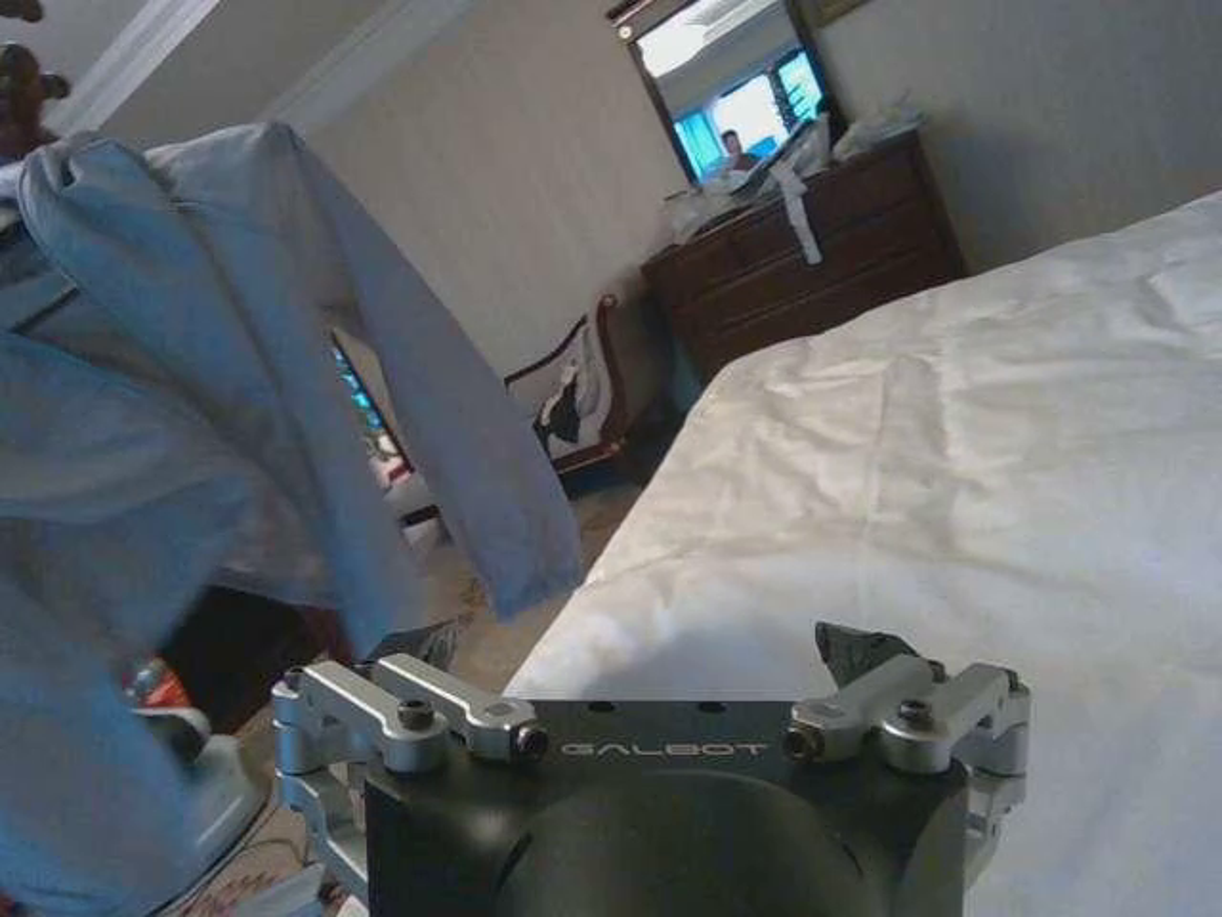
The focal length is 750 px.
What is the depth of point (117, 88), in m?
3.108
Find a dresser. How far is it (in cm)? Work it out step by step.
Position in the image: (739, 291)
Edge pixels: (667, 313), (940, 202)
Size in pixels = √((940 - 667)² + (313 - 202)²) = 295 px
Physical size ≈ 114.0 cm
Depth = focal length × physical size / size in pixels = 750 × 114.0 / 295 = 289.8 cm
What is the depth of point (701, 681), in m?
0.685
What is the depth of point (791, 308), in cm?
308.8
